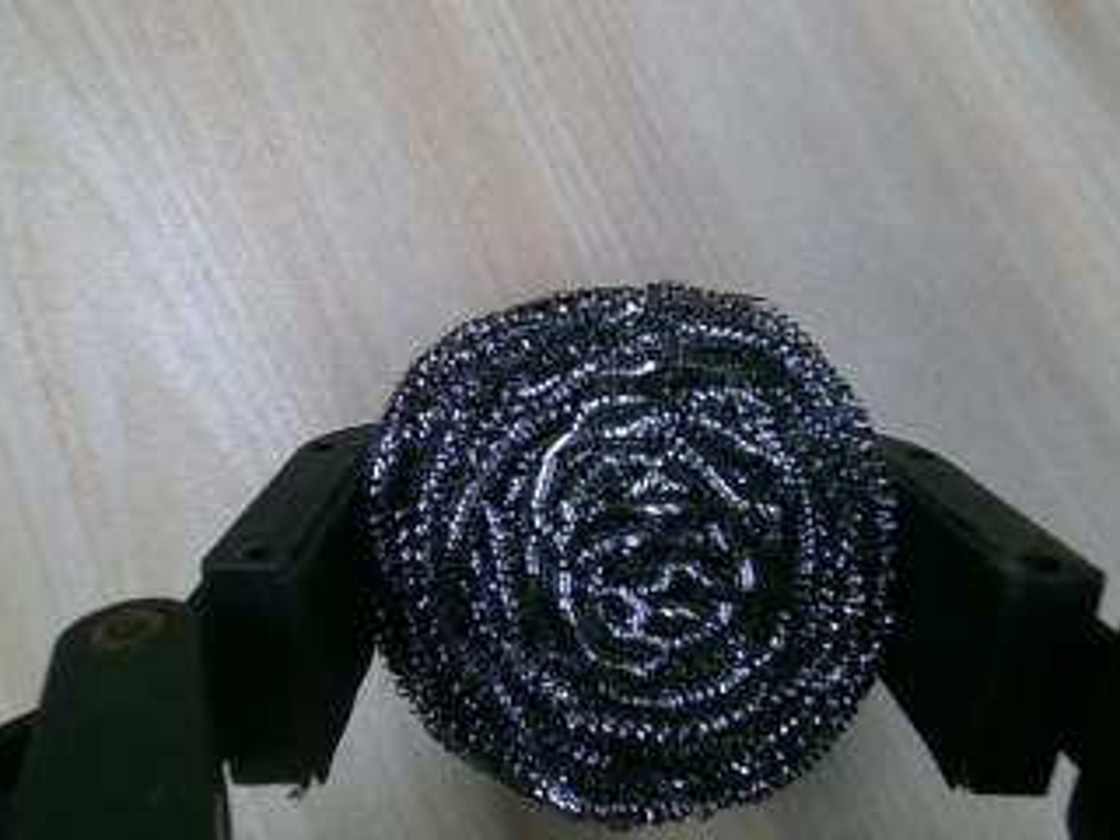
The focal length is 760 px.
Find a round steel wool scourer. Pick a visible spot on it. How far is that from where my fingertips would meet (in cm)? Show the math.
Where the fingertips would meet: pixel (594, 463), depth ≈ 11.2 cm
Round steel wool scourer: pixel (631, 498), depth ≈ 6.4 cm
Forward = object depth − fingertip depth = 6.4 − 11.2 = -4.8 cm
Right of the fingertips ≈ -0.1 cm
Down from the fingertips ≈ 0.0 cm
Total distance = √(forward² + right² + down²) = √((-4.8)² + (-0.1)² + 0.0²) = 4.8 cm
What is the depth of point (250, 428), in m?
0.117
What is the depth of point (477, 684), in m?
0.067
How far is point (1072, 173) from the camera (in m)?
0.114
